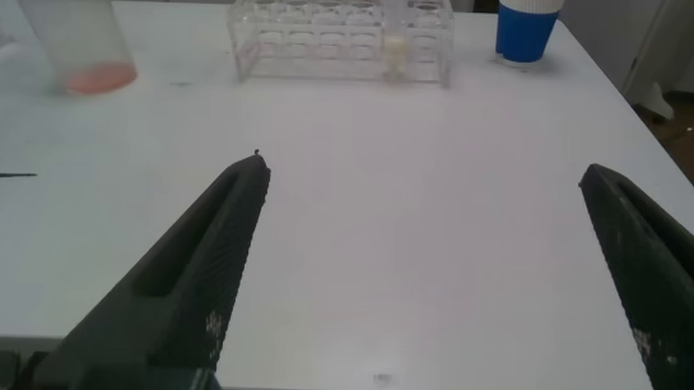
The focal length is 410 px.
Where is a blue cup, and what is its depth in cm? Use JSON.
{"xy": [530, 7], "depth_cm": 45.4}
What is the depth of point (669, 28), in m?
1.444
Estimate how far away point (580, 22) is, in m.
1.459
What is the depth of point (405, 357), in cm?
22.9
